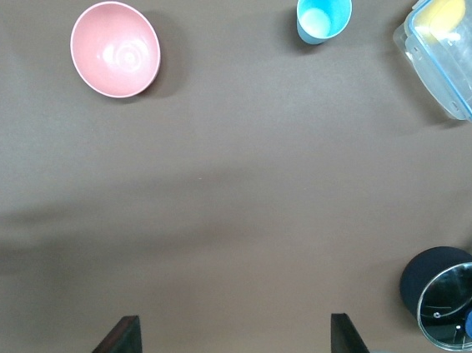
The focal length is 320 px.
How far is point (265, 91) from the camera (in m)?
0.54
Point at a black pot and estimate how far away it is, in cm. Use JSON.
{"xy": [460, 304], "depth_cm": 58.8}
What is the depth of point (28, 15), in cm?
51.4
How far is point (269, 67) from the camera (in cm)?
53.2
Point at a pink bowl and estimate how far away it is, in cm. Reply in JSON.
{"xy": [115, 49], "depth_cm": 51.5}
